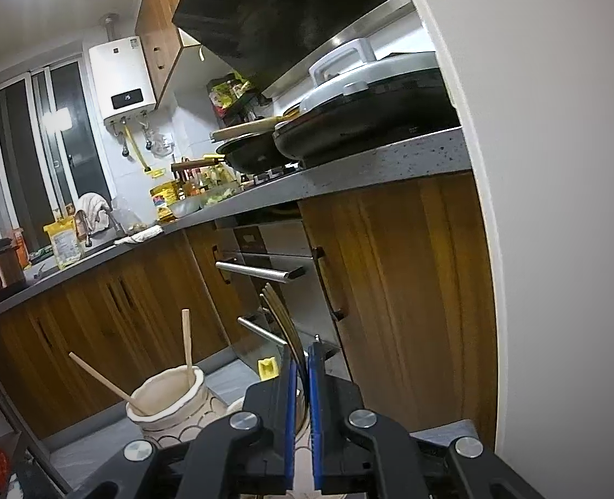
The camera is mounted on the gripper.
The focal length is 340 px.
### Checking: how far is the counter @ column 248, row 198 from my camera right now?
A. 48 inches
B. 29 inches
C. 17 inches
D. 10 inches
B

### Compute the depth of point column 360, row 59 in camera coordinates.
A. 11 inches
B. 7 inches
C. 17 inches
C

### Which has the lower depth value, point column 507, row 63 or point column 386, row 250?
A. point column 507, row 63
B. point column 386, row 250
A

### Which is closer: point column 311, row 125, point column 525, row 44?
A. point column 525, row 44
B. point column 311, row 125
A

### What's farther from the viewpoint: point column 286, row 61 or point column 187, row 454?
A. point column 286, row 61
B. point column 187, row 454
A

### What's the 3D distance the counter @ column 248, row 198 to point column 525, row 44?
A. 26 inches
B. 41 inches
A

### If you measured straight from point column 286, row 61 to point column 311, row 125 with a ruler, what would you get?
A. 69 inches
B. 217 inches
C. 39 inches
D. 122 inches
C

